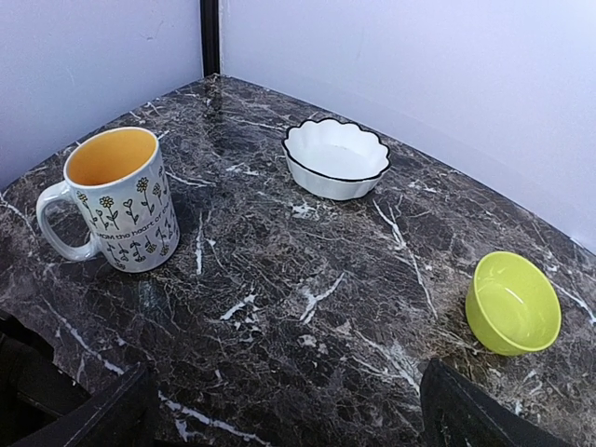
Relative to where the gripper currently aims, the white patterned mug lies 14 cm to the left and 2 cm up.
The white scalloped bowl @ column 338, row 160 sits 37 cm from the gripper's fingertips.
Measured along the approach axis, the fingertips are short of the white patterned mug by 14 cm.
